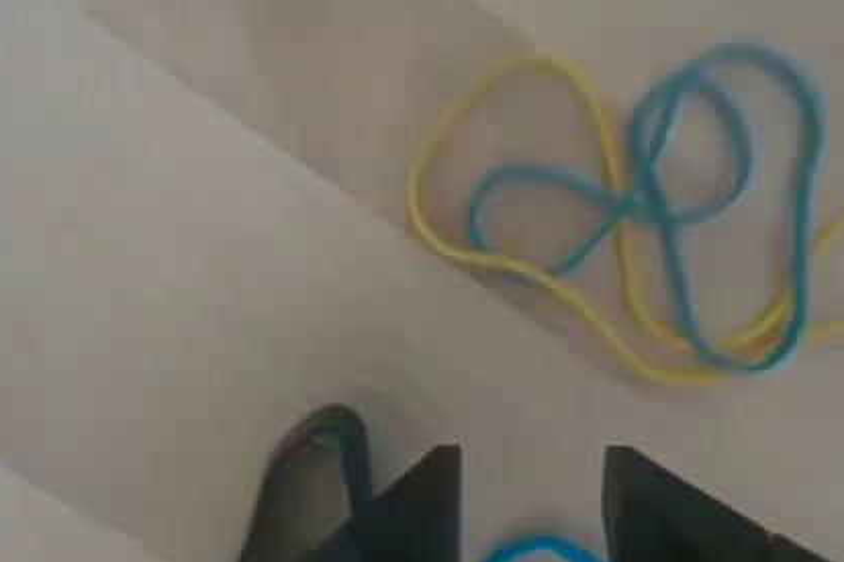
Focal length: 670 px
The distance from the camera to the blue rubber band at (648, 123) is 0.143 m.
